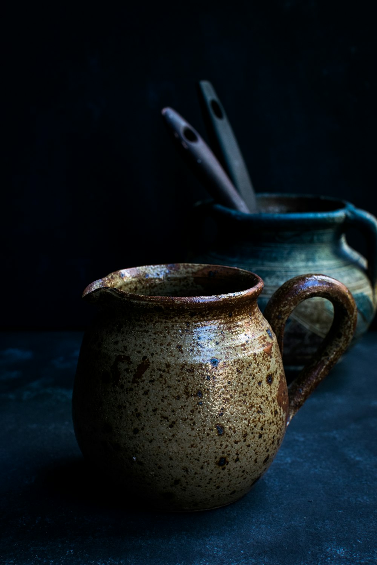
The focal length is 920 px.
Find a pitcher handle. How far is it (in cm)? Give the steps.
Position in the image: (329, 342)
Edges: (287, 425), (317, 274)
Size in the image = √((317 − 287)² + (425 − 274)²) = 154 px
Real size ≈ 8.6 cm
Distance from the camera = focal length × real size / size in the image = 920 × 8.6 / 154 = 51.4 cm
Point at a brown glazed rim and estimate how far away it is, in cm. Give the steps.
Position in the image: (170, 271)
Edges: (85, 288), (261, 283)
Size in the image = √((261 − 85)² + (288 − 283)²) = 176 px
Real size ≈ 9.6 cm
Distance from the camera = focal length × real size / size in the image = 920 × 9.6 / 176 = 50.2 cm
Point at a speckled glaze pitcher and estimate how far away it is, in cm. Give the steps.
Position in the image: (192, 379)
Edges: (93, 465), (321, 275)
Size in the image = √((321 − 93)² + (465 − 275)²) = 297 px
Real size ≈ 15.1 cm
Distance from the camera = focal length × real size / size in the image = 920 × 15.1 / 297 = 46.8 cm
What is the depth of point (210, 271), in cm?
53.3
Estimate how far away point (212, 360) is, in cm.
46.0
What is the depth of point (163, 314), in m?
0.464
